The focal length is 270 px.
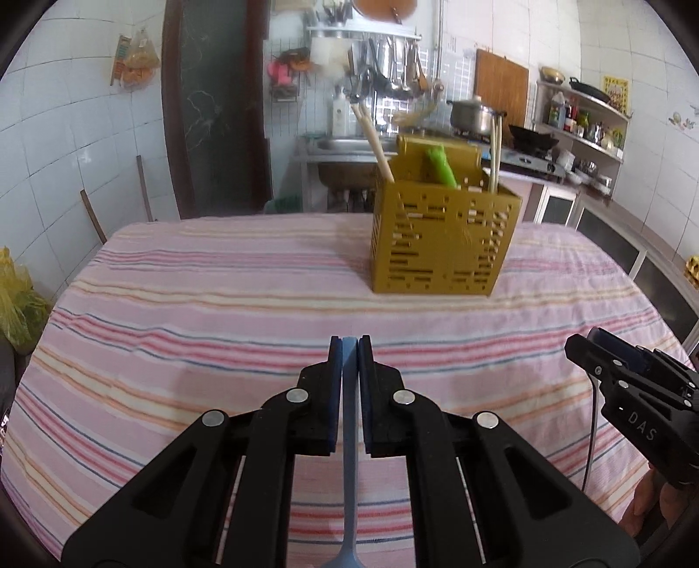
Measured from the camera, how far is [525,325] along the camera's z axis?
0.836 ft

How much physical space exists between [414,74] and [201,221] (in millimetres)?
1348

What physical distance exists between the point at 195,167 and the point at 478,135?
1568 mm

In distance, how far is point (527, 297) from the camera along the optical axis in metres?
0.29

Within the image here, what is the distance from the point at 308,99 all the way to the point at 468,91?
93.6 centimetres

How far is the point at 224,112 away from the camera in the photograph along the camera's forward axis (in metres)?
1.18

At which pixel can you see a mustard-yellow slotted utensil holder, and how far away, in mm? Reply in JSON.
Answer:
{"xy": [441, 235], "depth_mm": 257}

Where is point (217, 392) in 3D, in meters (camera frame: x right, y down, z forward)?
(-0.108, 0.093, 0.187)

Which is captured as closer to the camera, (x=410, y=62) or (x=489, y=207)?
(x=489, y=207)

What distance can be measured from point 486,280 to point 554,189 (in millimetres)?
1254

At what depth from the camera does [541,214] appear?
3.696ft

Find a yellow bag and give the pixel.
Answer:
[13,302]

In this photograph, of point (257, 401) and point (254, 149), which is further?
point (254, 149)

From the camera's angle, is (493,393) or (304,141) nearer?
(493,393)

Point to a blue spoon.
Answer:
(349, 437)

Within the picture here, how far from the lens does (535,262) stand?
0.36 m

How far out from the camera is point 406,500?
131mm

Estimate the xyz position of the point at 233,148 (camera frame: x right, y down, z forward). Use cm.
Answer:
(-67.1, -74.7, 132.2)

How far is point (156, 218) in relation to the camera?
145.9 centimetres

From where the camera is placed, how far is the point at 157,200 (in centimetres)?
139.3
